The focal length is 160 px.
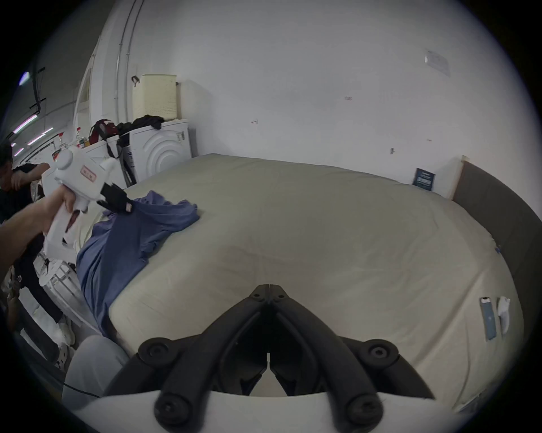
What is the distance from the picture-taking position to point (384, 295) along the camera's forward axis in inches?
8.89

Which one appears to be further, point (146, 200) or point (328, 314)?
point (146, 200)

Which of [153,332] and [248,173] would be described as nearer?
[153,332]

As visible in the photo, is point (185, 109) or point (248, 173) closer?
point (248, 173)

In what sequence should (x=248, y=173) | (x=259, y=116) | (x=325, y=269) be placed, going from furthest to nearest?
(x=259, y=116) > (x=248, y=173) > (x=325, y=269)

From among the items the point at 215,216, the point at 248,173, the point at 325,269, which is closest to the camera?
the point at 325,269

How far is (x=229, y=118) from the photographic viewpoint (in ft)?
3.556

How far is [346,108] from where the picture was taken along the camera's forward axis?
775 mm

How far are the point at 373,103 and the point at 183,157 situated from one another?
4.799 ft

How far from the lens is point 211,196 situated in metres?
0.548

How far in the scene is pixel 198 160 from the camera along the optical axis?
3.403 ft

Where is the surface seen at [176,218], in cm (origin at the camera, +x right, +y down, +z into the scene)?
(-25.7, 0.4, 38.8)

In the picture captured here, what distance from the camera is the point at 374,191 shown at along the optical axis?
2.018 feet

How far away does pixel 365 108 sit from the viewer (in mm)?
723

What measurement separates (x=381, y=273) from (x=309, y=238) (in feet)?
0.595

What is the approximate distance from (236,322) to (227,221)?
374mm

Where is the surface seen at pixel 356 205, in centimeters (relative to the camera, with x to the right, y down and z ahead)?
(29.2, -3.9, 50.1)

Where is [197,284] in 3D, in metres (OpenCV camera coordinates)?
(-0.133, 0.123, 0.256)

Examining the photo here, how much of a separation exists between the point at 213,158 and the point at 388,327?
1242mm

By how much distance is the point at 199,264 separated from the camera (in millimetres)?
295

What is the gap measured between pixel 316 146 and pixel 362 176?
37.3cm

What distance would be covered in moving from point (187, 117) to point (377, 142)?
1.581 m

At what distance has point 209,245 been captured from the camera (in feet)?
1.126
